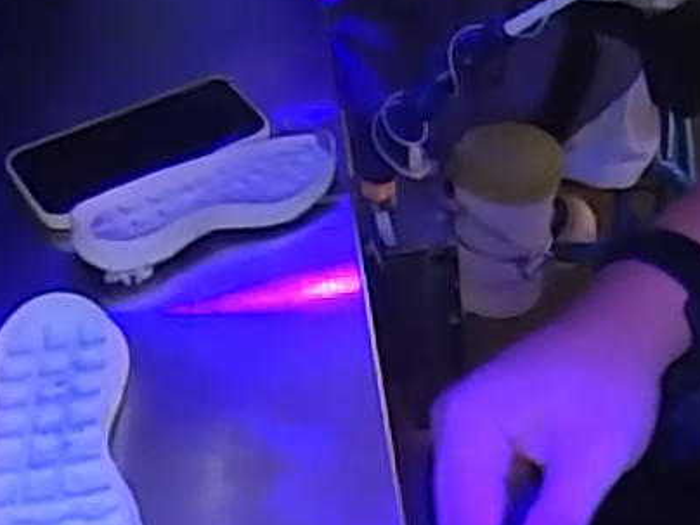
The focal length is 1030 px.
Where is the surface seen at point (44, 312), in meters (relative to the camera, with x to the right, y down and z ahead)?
(-0.161, 0.026, 0.583)

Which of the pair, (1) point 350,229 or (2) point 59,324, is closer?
(2) point 59,324

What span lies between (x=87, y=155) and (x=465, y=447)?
0.39 meters

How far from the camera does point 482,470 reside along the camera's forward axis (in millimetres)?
393

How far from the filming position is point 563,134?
2.948 feet

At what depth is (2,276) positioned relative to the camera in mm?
666

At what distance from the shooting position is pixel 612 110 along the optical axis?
89.3 centimetres

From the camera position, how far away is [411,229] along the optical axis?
2.333ft

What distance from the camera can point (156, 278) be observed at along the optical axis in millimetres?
620

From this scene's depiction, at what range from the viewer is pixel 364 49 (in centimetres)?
91.9

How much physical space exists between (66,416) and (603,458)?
285 mm

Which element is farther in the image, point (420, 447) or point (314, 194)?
point (420, 447)

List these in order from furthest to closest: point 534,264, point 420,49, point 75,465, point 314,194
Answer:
point 420,49 → point 534,264 → point 314,194 → point 75,465

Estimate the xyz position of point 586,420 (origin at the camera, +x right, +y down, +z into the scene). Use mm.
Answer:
(92, 61, 393)

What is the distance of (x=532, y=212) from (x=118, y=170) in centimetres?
27.6

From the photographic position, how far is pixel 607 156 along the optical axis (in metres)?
0.92

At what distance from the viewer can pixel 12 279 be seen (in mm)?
659

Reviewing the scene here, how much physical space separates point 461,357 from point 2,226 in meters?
0.33

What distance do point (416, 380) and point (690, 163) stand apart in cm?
40.3

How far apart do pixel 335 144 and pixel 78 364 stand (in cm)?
20.0

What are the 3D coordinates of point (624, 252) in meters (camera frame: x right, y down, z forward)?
(0.121, -0.004, 0.444)

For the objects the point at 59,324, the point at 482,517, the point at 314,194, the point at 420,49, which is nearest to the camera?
the point at 482,517

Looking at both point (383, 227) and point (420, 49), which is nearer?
point (383, 227)
